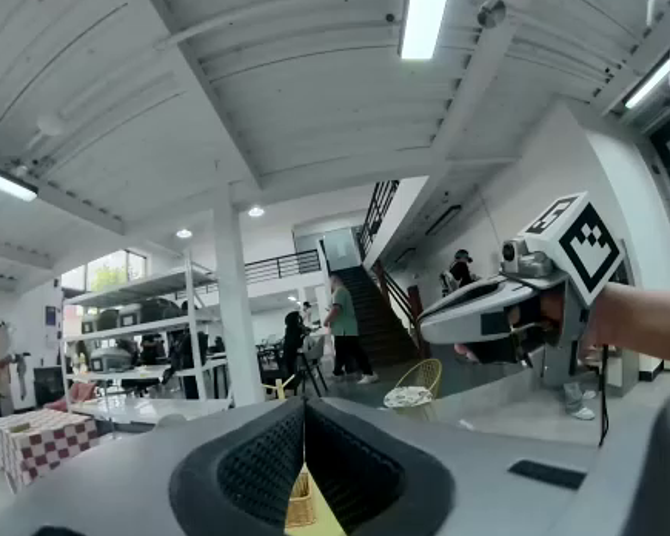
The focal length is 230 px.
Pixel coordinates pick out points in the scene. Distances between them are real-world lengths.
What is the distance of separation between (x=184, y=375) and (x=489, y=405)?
289.6 centimetres

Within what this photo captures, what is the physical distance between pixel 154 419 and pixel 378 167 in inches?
128.23

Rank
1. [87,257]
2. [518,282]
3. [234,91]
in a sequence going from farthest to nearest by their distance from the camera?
[87,257]
[234,91]
[518,282]

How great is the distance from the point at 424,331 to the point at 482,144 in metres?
3.316

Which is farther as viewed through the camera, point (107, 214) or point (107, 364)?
point (107, 214)

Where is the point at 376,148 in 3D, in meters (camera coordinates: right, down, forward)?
(0.474, -1.304, 2.428)

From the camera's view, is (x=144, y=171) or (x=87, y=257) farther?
(x=87, y=257)

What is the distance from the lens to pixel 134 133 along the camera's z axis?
1.322 meters

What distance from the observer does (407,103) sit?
1.875m

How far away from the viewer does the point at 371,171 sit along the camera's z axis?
246.2 cm

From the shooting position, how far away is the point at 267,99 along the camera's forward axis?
5.010 ft

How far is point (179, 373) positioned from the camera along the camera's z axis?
4.790 ft

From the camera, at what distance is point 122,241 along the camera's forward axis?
7.609 ft

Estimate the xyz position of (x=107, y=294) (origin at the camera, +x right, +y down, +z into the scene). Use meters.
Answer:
(-2.295, 0.243, 1.692)

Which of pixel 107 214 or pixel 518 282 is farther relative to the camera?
pixel 107 214

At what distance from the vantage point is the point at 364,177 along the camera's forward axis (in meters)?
2.516

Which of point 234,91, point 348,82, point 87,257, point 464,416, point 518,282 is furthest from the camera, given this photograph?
point 87,257

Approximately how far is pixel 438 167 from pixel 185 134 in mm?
2636

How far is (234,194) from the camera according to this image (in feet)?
7.744

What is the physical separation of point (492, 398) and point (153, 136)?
13.117ft

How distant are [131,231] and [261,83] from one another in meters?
2.412

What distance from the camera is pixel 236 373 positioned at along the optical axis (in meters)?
1.886

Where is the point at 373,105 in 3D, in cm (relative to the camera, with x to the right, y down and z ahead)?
(36.6, -141.8, 183.7)
